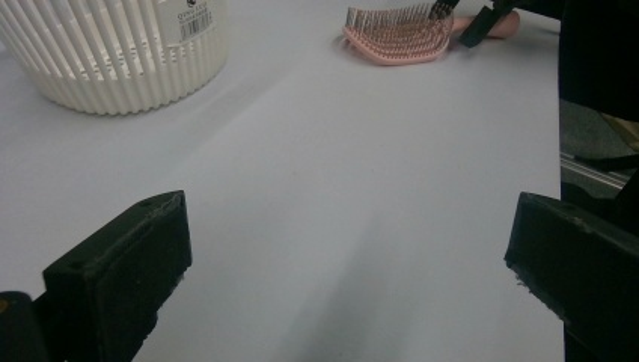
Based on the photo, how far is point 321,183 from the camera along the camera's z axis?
0.217 m

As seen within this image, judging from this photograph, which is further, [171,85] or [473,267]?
[171,85]

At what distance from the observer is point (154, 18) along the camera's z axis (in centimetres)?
19.6

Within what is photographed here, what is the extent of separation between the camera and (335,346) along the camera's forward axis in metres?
0.153

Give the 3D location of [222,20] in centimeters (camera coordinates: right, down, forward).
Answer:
(-7.5, -12.4, 25.2)

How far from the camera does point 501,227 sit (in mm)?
211

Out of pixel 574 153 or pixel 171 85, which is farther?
pixel 574 153

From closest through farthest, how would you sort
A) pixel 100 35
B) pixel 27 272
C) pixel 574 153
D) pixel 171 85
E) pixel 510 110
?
pixel 27 272 → pixel 100 35 → pixel 171 85 → pixel 510 110 → pixel 574 153

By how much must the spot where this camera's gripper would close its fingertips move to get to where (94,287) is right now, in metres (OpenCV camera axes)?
(-0.049, 0.011, -0.056)

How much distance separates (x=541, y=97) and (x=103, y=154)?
1.256 ft

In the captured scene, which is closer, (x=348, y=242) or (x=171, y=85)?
(x=348, y=242)

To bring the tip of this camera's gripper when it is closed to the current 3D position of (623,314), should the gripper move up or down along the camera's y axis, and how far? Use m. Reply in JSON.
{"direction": "down", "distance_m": 0.017}

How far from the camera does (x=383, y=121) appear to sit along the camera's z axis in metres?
0.268

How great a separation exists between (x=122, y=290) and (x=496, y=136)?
0.940 ft

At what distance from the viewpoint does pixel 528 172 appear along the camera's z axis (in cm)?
24.8

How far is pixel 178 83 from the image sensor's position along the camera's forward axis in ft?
0.775

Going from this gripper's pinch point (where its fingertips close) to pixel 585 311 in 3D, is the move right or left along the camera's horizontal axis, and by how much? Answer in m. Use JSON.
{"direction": "right", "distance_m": 0.045}

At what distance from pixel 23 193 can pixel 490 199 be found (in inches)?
11.41

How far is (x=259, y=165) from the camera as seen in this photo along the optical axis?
8.71 inches

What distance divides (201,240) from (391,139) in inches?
6.14

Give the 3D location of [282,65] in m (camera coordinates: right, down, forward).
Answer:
(-0.035, -0.108, 0.304)

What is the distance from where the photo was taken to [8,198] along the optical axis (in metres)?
0.182

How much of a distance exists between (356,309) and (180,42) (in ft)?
0.657

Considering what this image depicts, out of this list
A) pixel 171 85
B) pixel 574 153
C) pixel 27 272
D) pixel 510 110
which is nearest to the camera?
pixel 27 272

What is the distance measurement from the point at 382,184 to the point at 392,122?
0.228ft

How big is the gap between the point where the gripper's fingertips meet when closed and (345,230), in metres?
0.085

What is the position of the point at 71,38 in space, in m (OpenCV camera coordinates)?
(-0.140, -0.081, 0.184)
